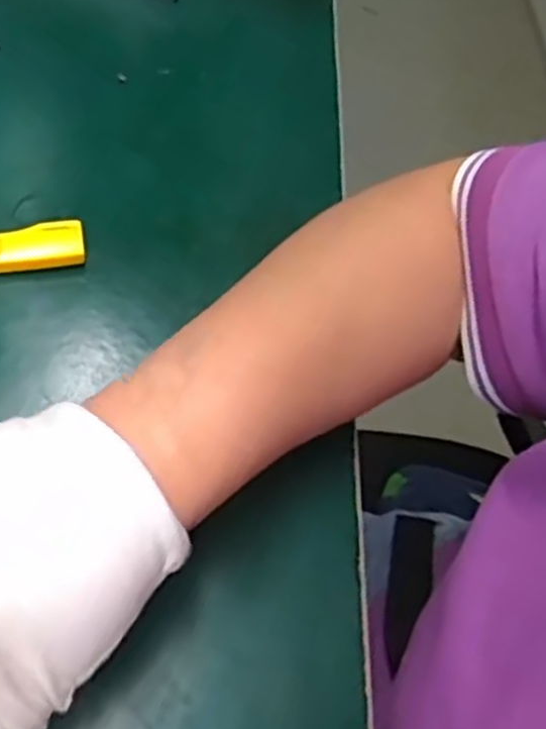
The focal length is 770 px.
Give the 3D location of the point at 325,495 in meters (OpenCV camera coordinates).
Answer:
(0.018, 0.049, 0.326)

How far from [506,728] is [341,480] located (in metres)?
0.10

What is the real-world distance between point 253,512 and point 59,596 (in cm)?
11.4

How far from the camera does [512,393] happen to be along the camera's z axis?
32.9 centimetres

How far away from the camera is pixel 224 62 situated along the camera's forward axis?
44.0 centimetres

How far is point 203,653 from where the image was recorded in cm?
28.8

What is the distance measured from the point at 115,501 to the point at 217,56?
1.008 ft

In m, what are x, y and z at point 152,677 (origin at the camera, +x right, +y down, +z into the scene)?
(-0.043, 0.105, 0.282)

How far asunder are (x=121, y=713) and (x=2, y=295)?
172 millimetres

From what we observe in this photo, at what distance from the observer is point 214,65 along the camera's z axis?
433mm

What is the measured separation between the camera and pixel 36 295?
34.0 cm

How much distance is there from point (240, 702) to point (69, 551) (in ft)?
0.33

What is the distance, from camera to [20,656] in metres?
0.20

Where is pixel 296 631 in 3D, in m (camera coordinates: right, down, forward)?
(0.006, 0.092, 0.297)

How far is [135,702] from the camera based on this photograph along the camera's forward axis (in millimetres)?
278

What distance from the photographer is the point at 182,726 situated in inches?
10.93

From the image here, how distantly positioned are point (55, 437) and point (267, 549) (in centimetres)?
10.9

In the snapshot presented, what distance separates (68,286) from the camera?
0.35 meters
